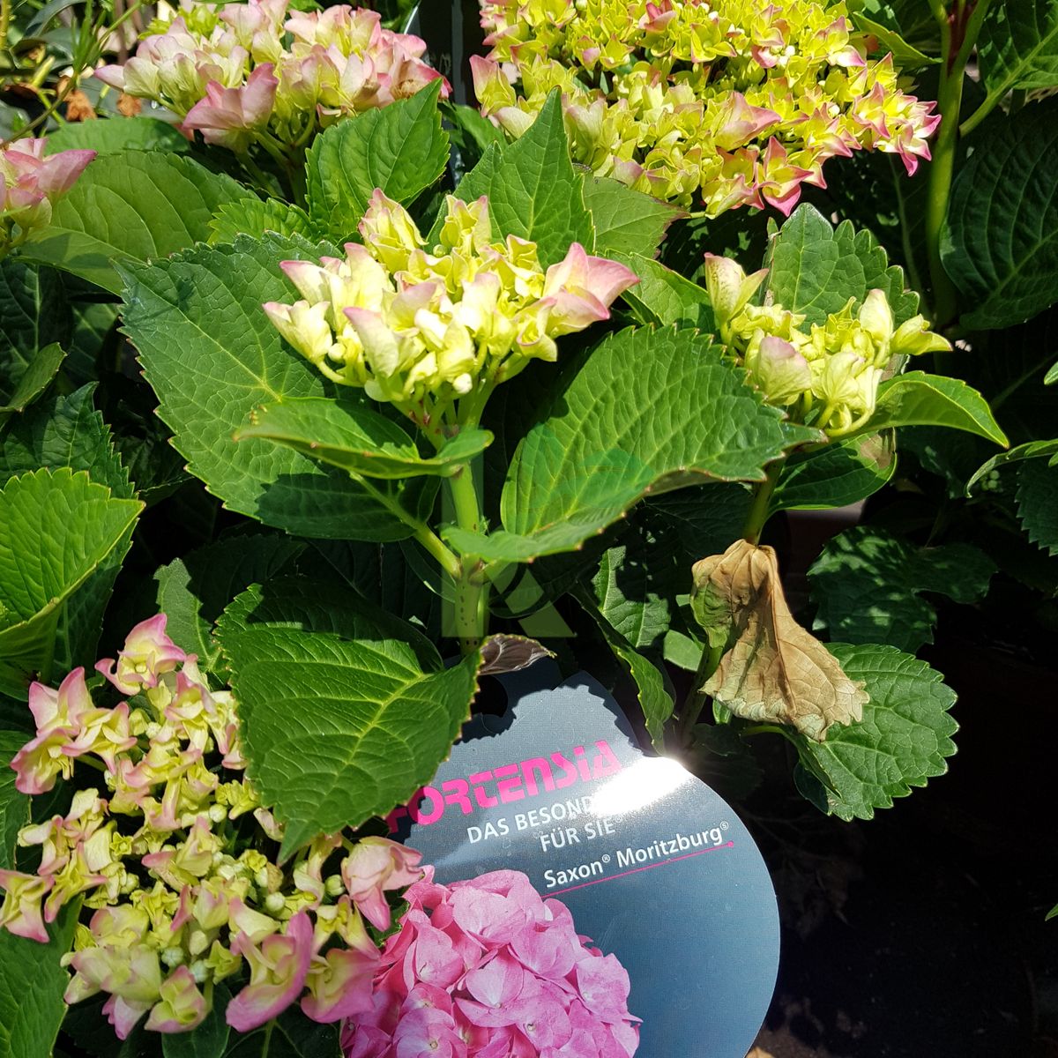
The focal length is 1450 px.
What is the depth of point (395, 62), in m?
0.443
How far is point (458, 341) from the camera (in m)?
0.310
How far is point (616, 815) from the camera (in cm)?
38.3
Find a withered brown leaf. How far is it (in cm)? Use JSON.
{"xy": [768, 647], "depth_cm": 37.0}
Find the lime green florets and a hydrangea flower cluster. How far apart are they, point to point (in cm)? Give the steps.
Lime green florets: at (815, 351), depth: about 35.3 cm
Hydrangea flower cluster: at (439, 307), depth: about 31.6 cm
Difference in the image plane: about 8.9 cm
Depth difference = 35.3 - 31.6 = 3.7 cm
Total distance = sqrt(difference in the image plane^2 + depth difference^2) = sqrt(8.9^2 + 3.7^2) = 9.6 cm
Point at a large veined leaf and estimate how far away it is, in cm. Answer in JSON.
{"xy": [629, 443], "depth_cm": 34.4}
